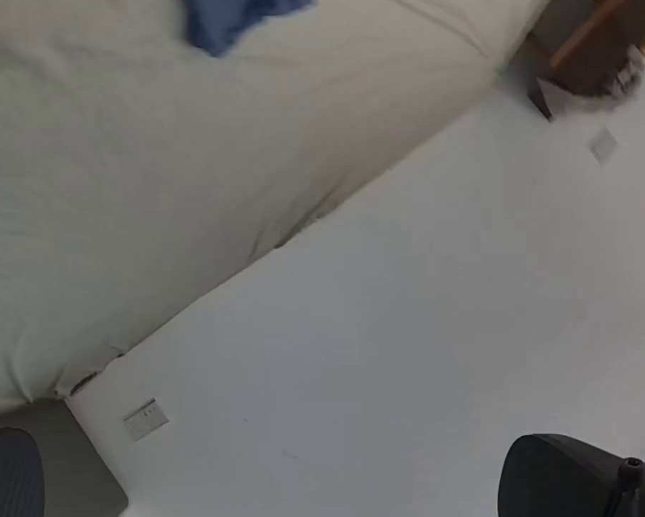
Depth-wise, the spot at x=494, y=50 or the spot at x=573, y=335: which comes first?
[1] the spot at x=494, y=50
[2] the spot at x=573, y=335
1
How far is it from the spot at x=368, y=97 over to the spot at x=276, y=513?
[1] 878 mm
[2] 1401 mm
2
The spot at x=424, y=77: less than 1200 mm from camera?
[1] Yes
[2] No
1
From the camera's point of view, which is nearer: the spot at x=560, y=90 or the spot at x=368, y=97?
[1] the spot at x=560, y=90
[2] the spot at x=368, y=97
2
